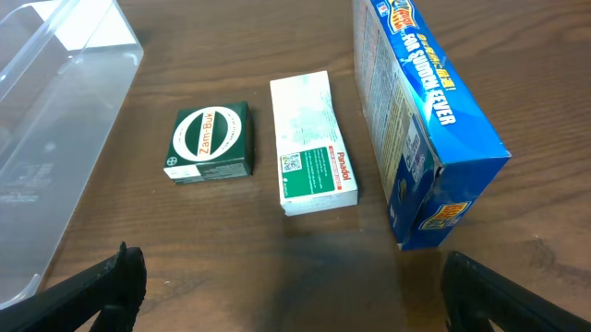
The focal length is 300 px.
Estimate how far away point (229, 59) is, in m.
0.329
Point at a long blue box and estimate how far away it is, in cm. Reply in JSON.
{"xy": [420, 110], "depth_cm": 12.3}
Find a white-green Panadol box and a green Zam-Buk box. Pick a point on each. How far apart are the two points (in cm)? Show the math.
White-green Panadol box: pixel (314, 143), depth ≈ 21.5 cm
Green Zam-Buk box: pixel (212, 139), depth ≈ 23.2 cm
Gap across the image ≈ 7.8 cm
Depth gap = 23.2 - 21.5 = 1.7 cm
Distance = sqrt(gap across the image^2 + depth gap^2) = sqrt(7.8^2 + 1.7^2) = 8.0 cm
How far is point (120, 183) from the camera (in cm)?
25.1
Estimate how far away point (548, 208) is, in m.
0.195
